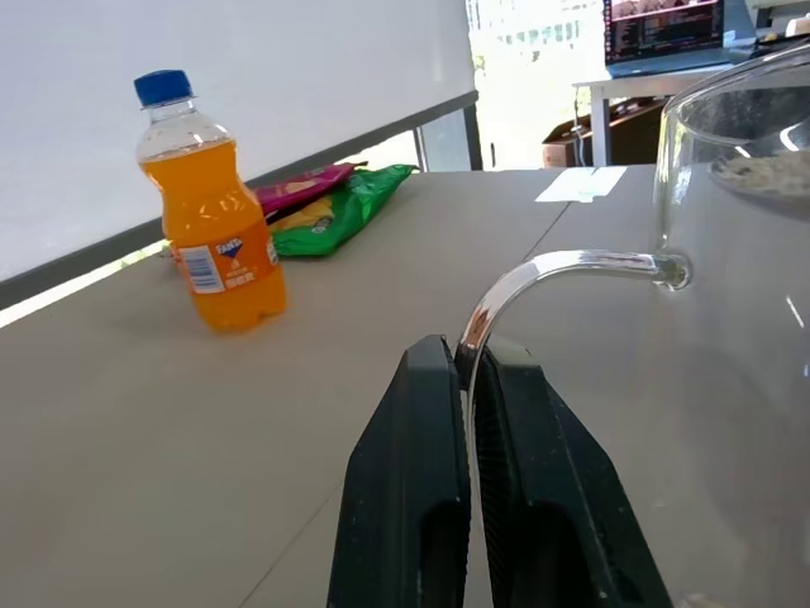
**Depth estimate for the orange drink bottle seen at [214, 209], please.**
Approximately 0.301 meters.

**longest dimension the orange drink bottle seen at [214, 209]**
Maybe 0.163 meters.

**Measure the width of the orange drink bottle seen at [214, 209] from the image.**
0.053 meters wide.

